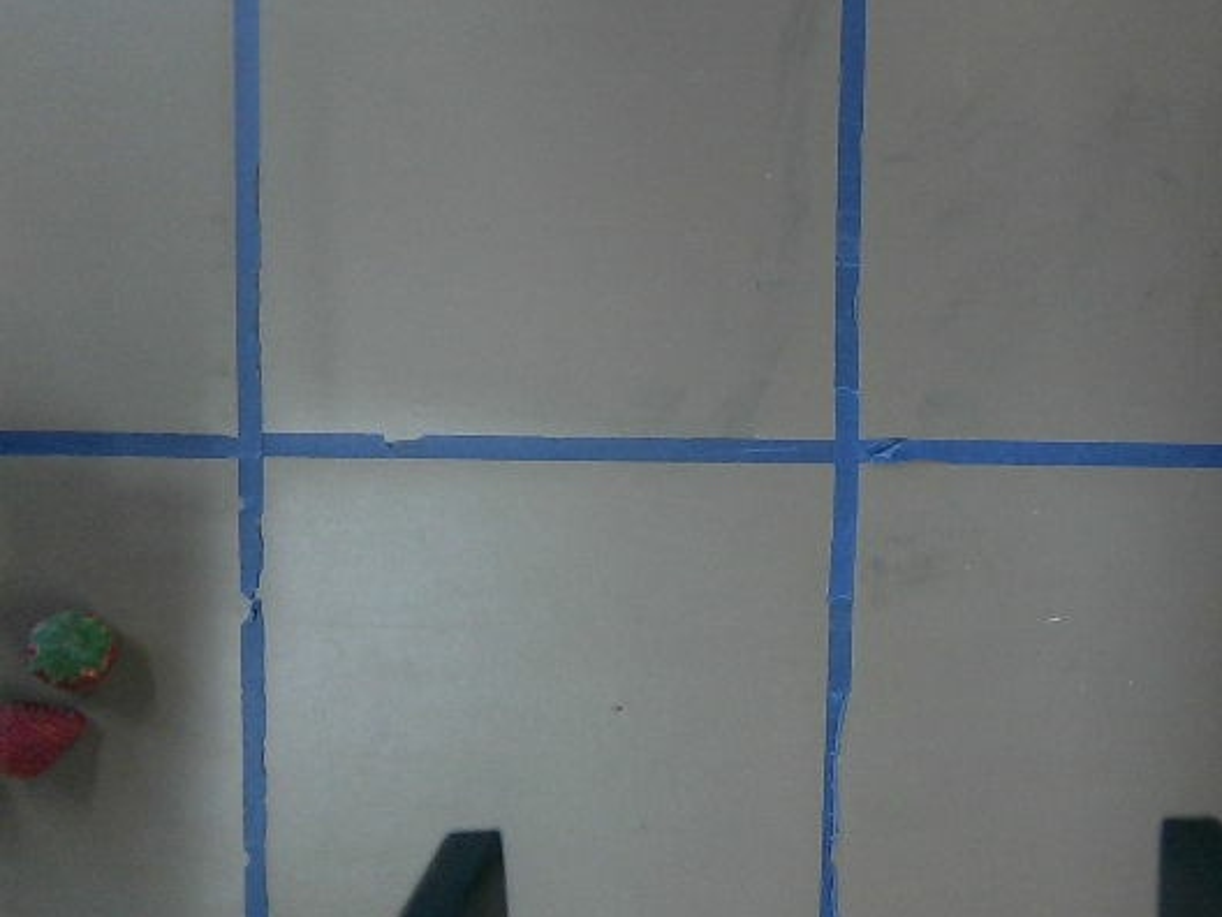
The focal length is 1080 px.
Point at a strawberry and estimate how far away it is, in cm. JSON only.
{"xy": [38, 735], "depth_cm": 42.3}
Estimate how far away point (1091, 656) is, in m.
0.452
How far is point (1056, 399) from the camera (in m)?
0.443
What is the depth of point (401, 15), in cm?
42.4
